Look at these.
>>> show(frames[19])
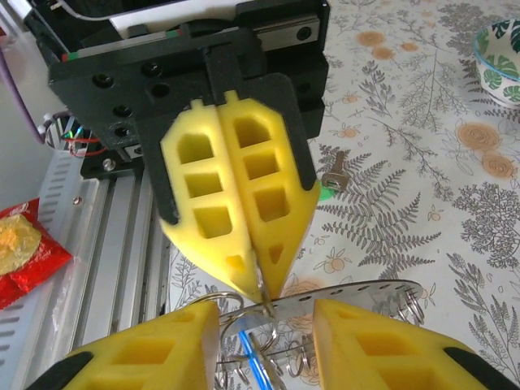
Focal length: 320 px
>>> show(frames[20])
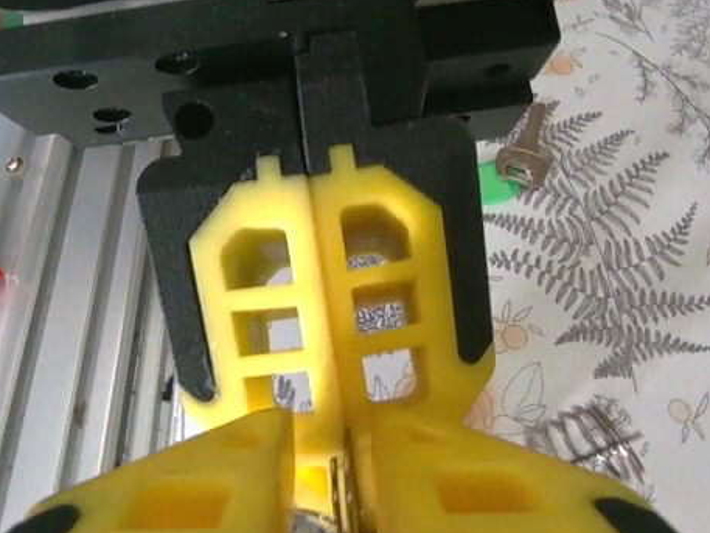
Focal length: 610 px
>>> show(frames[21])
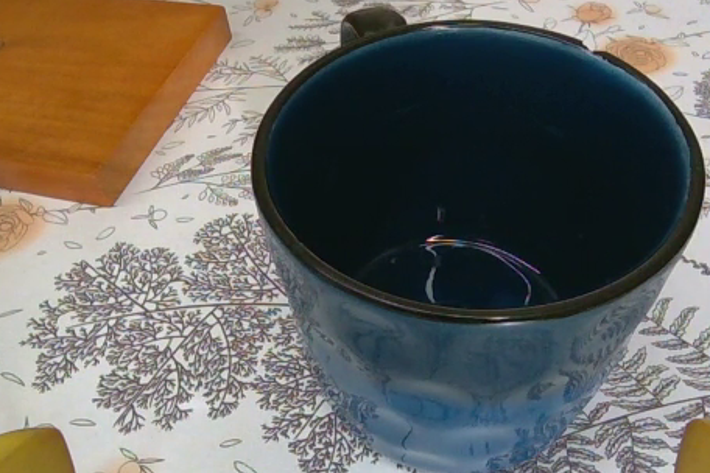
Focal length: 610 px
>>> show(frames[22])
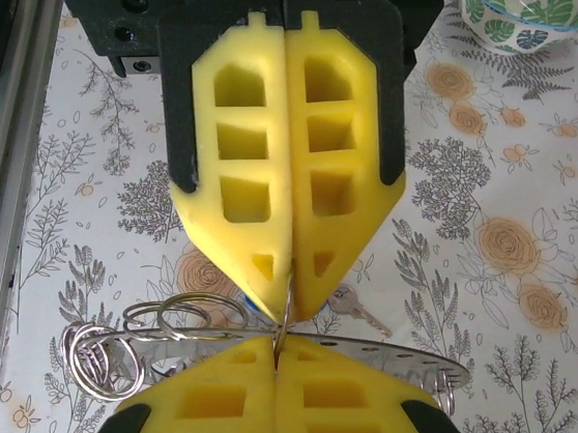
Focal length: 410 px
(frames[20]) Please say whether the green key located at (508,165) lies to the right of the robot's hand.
Yes
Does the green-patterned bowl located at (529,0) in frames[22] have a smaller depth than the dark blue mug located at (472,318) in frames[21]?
No
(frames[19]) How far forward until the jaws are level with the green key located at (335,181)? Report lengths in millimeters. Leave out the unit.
217
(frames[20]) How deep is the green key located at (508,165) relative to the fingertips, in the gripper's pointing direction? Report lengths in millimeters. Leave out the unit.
205
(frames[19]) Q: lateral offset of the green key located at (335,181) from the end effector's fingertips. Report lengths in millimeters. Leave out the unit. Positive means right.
+73
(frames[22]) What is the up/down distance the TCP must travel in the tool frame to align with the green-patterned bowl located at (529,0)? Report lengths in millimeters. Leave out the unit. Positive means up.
+85
